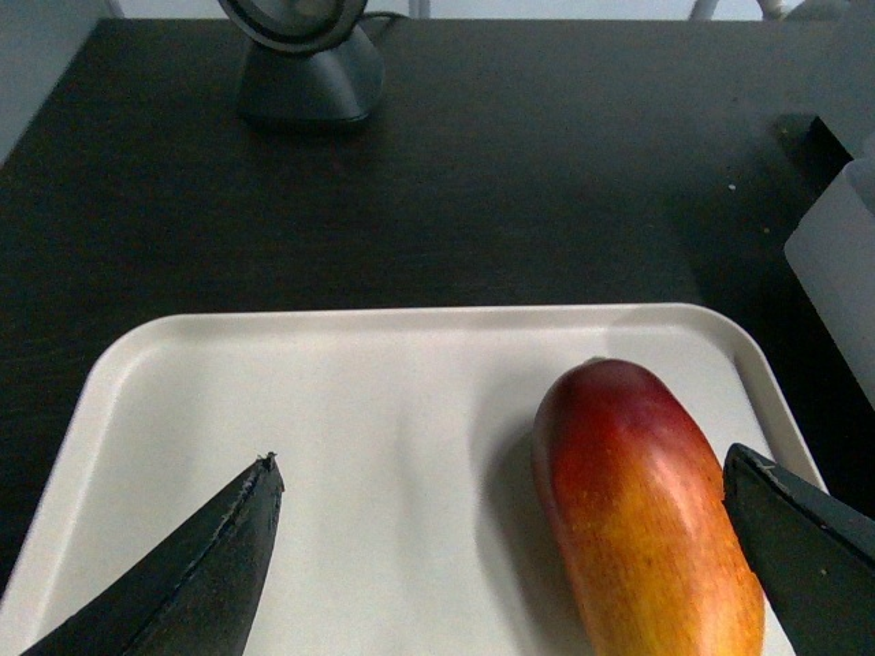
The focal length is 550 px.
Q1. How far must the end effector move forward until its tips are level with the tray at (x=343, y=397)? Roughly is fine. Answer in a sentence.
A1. That'd be 5 inches.

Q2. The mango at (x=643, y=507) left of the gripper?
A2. nope

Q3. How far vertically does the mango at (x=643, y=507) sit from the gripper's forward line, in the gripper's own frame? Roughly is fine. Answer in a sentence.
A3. The mango at (x=643, y=507) is 2 inches down.

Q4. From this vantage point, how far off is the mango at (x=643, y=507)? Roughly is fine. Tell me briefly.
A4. Around 6 inches.

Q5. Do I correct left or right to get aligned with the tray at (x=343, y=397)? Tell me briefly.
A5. My answer: left.

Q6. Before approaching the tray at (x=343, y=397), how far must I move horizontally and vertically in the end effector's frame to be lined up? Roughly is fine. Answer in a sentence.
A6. Shift 2 inches left and 3 inches down.

